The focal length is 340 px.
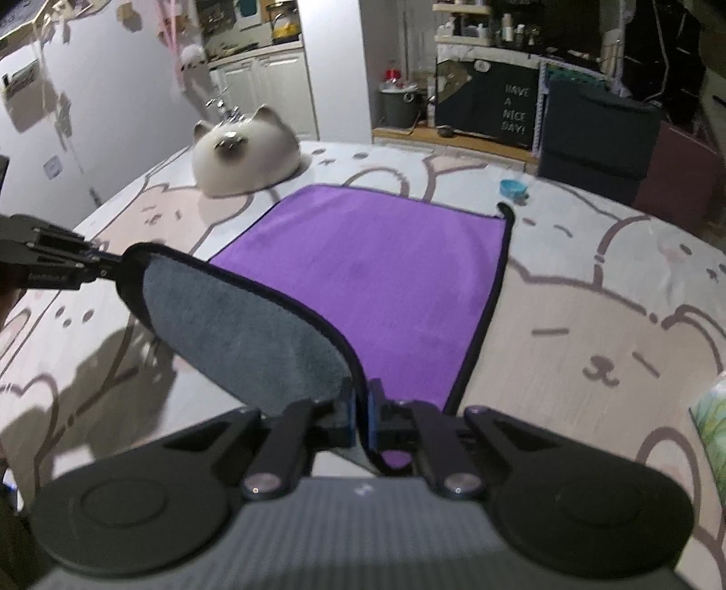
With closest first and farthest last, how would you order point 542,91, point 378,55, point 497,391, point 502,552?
point 502,552 → point 497,391 → point 542,91 → point 378,55

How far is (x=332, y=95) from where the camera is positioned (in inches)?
75.35

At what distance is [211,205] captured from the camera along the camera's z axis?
0.456 meters

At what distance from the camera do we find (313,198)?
42.0 centimetres

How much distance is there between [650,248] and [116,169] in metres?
1.300

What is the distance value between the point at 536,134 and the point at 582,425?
191.4 centimetres

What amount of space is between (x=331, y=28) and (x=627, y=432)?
2.296 meters

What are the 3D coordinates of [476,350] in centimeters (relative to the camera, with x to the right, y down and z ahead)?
(8.6, 3.2, 24.8)

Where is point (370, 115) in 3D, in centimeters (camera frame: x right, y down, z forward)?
(4.5, -125.2, 192.8)

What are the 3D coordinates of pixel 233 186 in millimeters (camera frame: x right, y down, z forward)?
(-194, -182, 453)

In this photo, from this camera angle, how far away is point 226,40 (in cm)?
224.0

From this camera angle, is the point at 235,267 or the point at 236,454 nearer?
the point at 236,454

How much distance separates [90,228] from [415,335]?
0.657 meters

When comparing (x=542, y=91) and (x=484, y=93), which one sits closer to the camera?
(x=542, y=91)

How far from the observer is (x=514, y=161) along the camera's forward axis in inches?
66.90

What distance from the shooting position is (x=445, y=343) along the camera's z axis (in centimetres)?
25.5

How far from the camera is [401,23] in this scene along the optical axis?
1.670 meters

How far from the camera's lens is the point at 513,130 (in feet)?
5.349

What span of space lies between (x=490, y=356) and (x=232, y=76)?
112.95 inches

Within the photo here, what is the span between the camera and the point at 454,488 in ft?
0.177

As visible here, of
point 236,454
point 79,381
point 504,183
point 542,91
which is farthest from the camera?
point 542,91

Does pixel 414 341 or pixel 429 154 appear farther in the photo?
pixel 429 154

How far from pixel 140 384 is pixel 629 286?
1.624ft
